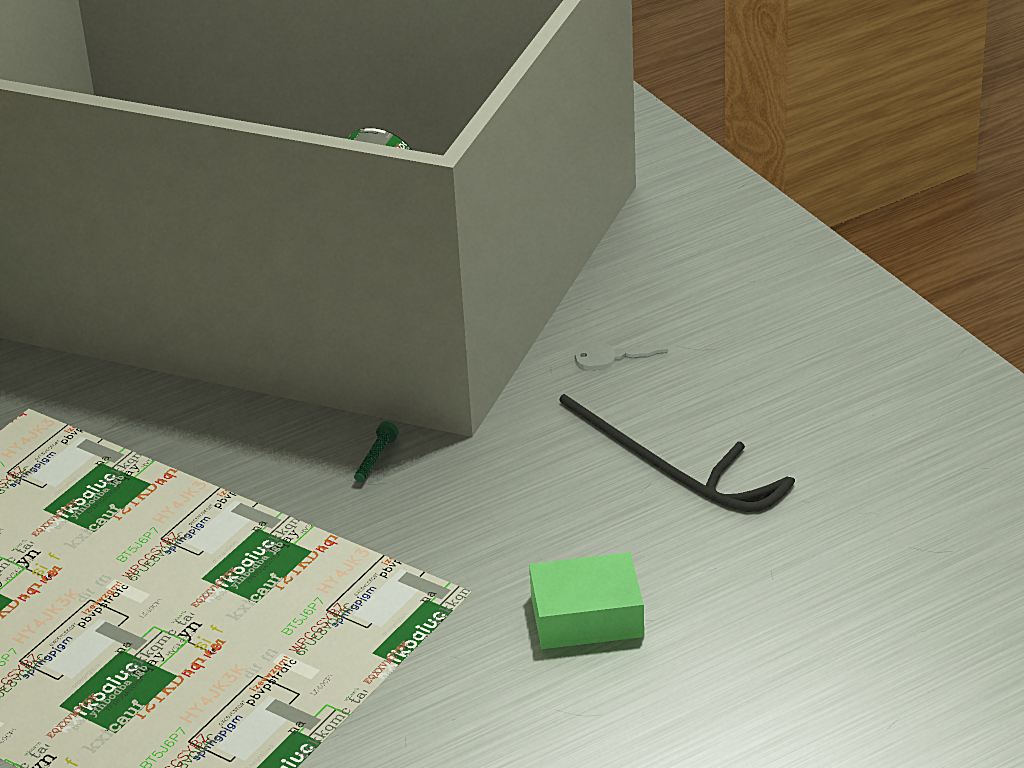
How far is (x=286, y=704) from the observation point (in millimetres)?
1239

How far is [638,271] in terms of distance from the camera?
151.6cm

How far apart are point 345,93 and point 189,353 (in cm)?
25.3

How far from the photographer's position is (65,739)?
4.028ft

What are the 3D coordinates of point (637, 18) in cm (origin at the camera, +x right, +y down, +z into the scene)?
(17.0, -49.5, 353.5)

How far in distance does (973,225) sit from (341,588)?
1921 mm

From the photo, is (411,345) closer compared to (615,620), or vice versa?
(615,620)

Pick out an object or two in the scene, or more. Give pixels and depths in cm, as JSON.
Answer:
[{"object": "block", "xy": [586, 600], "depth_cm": 125.7}]

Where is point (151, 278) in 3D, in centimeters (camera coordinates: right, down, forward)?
(-19.6, -5.7, 142.0)

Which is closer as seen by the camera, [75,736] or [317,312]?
[75,736]

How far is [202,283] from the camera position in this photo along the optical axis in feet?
4.618

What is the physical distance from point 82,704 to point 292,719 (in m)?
0.103

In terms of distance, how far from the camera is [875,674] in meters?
1.237

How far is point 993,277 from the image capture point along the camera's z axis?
3007 mm

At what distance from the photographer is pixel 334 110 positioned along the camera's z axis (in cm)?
163.1

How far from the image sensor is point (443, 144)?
1614 millimetres

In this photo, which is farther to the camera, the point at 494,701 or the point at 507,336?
the point at 507,336

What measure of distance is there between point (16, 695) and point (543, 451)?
30.9 centimetres
